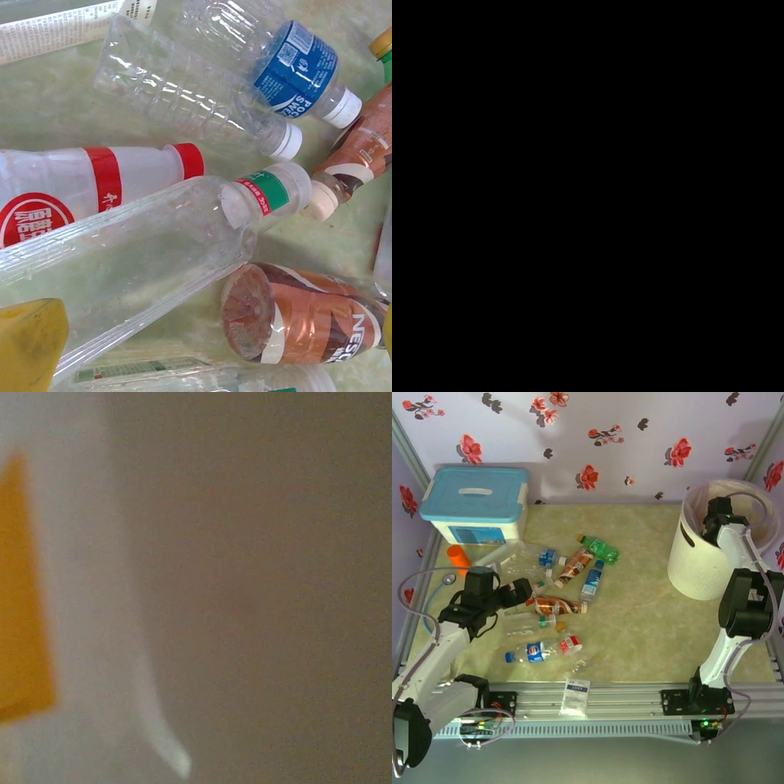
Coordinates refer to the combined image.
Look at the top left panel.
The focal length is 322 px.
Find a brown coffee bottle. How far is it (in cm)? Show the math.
Pixel: (304, 314)
Endpoints: (294, 363), (308, 273)
Apparent size = √((308 - 294)² + (363 - 273)²) = 91 px
Actual size ≈ 5.3 cm
Depth = focal length · actual size / apparent size = 322 · 5.3 / 91 = 18.8 cm
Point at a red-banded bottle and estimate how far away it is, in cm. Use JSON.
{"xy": [82, 191], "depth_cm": 16.5}
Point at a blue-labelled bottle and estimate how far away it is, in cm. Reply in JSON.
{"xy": [295, 65], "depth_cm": 23.1}
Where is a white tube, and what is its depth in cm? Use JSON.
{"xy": [34, 33], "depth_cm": 18.6}
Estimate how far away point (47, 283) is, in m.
0.127
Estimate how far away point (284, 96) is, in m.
0.245
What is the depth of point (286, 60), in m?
0.230
